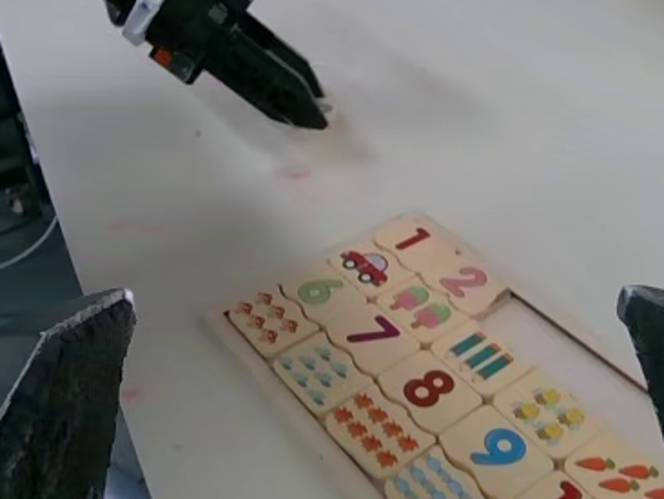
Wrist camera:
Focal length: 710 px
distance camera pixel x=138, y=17 36.8 cm
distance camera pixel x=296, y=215 38.2 cm
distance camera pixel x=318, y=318 31.7 cm
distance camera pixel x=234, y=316 32.1 cm
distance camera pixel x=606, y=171 40.2 cm
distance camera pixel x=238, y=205 39.1 cm
